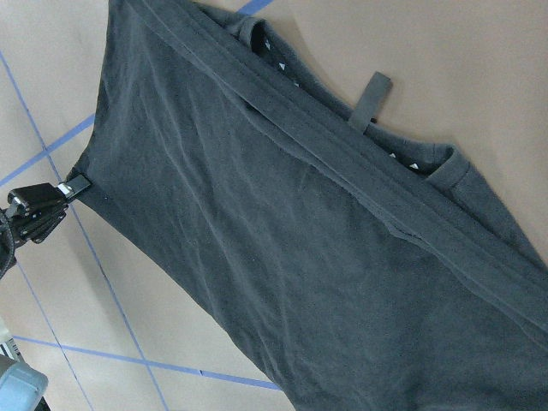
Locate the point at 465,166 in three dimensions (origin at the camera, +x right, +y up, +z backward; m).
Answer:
(0.130, 0.026, -0.270)

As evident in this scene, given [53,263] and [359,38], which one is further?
[53,263]

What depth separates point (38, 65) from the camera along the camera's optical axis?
0.557 meters

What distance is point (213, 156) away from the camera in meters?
0.405

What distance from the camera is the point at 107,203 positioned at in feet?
1.863

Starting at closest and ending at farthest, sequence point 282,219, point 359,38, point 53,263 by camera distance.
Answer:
1. point 359,38
2. point 282,219
3. point 53,263

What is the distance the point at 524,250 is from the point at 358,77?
6.60 inches

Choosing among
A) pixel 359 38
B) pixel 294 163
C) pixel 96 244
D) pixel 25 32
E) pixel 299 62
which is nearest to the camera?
pixel 359 38

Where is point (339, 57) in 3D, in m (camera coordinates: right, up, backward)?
(0.048, 0.110, -0.297)

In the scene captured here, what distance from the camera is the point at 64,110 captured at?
1.834ft

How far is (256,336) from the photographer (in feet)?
1.536

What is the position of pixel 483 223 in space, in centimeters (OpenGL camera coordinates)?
(14.6, -1.4, -27.8)

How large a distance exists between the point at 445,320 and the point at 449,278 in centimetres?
3.9

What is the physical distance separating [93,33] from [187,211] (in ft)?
0.767

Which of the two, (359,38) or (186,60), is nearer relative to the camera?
(359,38)

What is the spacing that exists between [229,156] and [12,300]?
0.982 m

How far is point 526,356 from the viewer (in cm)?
28.7

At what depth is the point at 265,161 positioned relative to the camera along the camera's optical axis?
0.365m

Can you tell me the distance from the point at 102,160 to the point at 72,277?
337 millimetres

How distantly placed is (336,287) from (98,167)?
374 millimetres

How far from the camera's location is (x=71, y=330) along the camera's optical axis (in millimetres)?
870

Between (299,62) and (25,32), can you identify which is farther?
(25,32)

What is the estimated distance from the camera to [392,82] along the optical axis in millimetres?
281
